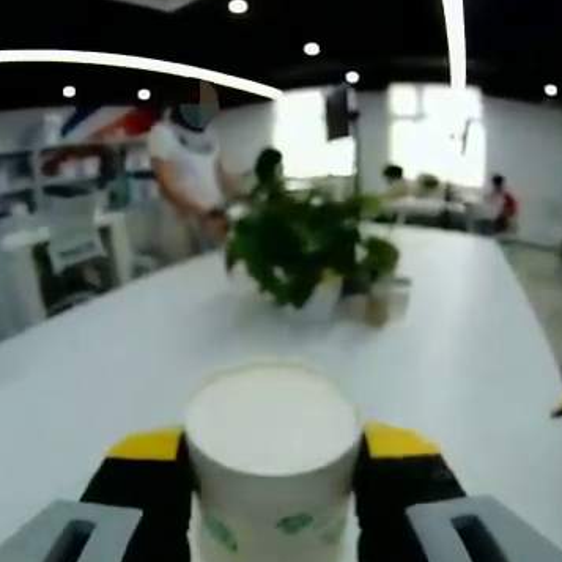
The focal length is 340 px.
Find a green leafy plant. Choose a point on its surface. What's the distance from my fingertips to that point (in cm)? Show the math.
Where the fingertips would meet: at (254, 415), depth: about 12.4 cm
Green leafy plant: at (298, 241), depth: about 60.8 cm
Ahead = object depth - fingertip depth = 60.8 - 12.4 = 48.4 cm
Right of the fingertips: about 7.1 cm
Down from the fingertips: about -13.2 cm
Distance = sqrt(ahead^2 + right^2 + down^2) = sqrt(48.4^2 + 7.1^2 + (-13.2)^2) = 50.7 cm
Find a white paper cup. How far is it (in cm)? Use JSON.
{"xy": [274, 433], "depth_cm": 8.4}
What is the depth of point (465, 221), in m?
2.771
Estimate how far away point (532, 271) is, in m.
3.184
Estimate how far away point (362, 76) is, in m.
4.674
